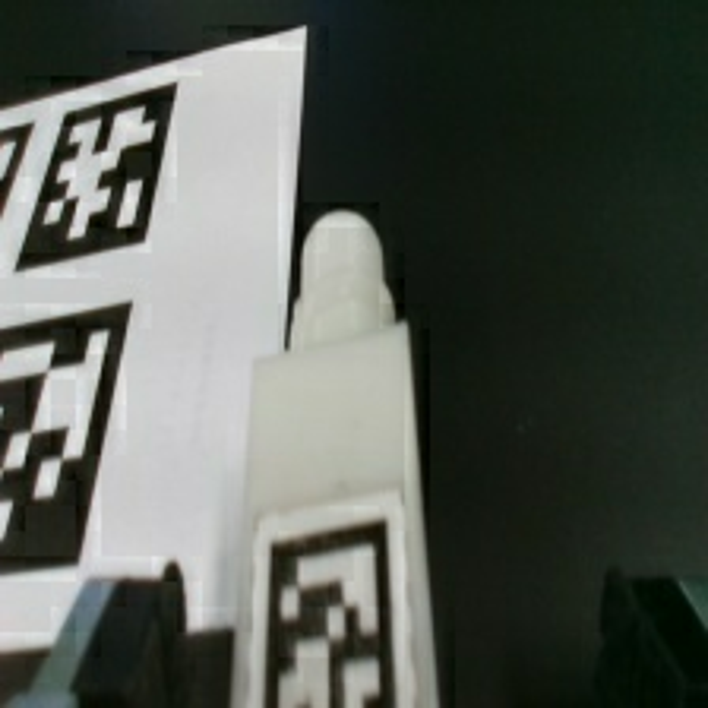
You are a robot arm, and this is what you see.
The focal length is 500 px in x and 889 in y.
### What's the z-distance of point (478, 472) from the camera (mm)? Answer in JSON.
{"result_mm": 114}

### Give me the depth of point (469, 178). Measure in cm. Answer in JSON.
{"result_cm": 15}

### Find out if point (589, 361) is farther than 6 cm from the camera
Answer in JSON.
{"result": true}

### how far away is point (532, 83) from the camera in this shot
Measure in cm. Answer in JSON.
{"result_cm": 16}

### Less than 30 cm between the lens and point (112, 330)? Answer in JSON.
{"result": true}

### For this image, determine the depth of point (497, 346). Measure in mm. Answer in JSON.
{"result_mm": 125}

